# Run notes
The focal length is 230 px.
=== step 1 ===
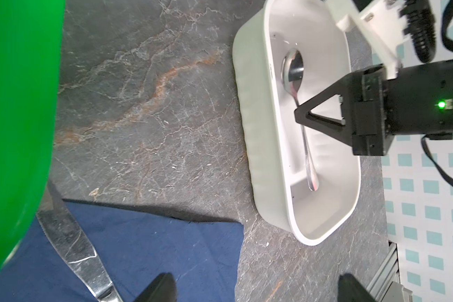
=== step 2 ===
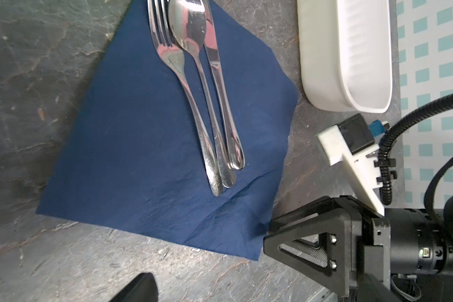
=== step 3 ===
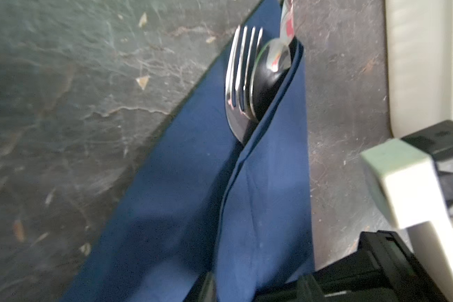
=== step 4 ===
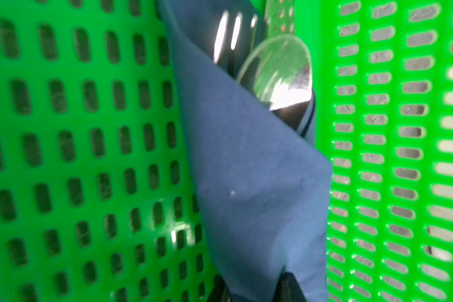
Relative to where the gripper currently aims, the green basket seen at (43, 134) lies 2.0 in to the left and 2.6 in up.
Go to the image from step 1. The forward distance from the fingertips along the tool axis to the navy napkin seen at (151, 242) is 3.0 in.
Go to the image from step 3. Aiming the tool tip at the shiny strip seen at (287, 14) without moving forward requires 1.0 in to the right and 3.8 in up.
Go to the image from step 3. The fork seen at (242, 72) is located 4.0 in from the end effector's fingertips.
